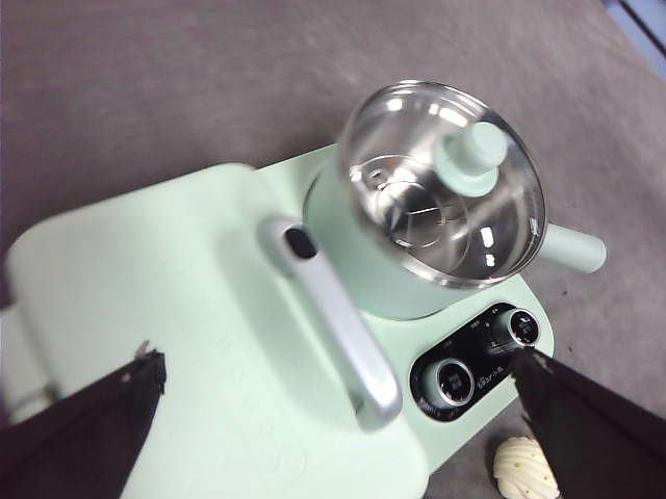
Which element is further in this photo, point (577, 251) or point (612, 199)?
point (612, 199)

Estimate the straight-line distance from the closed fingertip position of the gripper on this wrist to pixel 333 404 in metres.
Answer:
0.178

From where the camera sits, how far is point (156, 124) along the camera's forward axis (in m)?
0.426

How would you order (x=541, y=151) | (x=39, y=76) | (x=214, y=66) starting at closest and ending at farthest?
1. (x=39, y=76)
2. (x=214, y=66)
3. (x=541, y=151)

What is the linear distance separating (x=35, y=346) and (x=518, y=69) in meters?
0.648

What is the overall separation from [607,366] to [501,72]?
0.394 meters

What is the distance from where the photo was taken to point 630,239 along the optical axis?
1.937 ft

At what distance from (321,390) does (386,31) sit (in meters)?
0.472

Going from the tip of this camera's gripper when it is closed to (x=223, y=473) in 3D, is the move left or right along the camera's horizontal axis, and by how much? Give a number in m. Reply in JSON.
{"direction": "left", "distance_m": 0.064}

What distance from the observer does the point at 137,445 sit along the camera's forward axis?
0.360 ft

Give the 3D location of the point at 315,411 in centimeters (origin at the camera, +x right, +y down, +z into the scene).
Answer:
(-1.5, 9.7, 28.4)

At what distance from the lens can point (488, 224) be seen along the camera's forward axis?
13.41 inches

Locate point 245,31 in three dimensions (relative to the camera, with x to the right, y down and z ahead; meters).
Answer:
(-0.102, -0.234, 0.508)

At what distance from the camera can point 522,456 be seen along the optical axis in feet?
1.278

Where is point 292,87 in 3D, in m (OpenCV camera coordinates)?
(-0.050, -0.171, 0.499)

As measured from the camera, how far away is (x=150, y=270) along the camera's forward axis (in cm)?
28.6

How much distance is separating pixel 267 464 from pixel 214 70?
375mm

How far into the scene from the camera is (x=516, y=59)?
66.4 centimetres

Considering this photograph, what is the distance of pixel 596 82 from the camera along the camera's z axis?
2.333 feet

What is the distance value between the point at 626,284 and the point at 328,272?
439mm

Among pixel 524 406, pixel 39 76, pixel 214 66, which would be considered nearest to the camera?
pixel 524 406

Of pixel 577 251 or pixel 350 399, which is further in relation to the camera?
pixel 577 251

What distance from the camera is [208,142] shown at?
43.7 cm

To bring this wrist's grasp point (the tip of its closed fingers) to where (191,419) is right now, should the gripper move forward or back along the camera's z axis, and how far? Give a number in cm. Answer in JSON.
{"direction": "forward", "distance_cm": 13.8}

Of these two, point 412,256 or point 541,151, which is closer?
point 412,256

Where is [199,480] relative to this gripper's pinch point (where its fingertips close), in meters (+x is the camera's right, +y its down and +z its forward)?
(-0.076, 0.093, 0.128)

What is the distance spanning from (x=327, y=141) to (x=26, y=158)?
0.262 m
